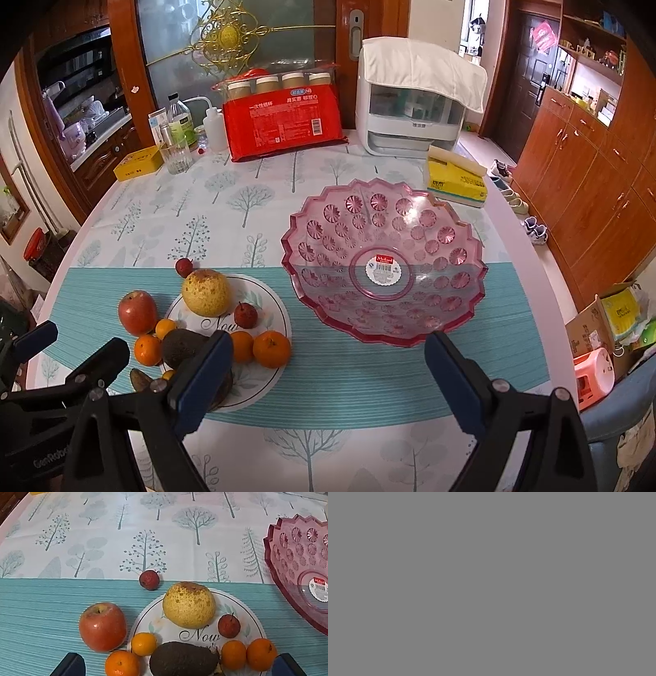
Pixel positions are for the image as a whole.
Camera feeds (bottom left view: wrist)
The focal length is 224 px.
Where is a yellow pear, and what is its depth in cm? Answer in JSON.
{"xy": [188, 604], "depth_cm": 28.3}
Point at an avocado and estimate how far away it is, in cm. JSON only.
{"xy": [181, 664], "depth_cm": 24.9}
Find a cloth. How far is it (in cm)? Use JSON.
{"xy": [43, 612], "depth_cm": 33.5}
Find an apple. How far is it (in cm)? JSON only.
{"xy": [102, 626], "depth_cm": 26.9}
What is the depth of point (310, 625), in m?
0.32
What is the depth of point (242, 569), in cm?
38.6
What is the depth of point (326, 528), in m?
0.37
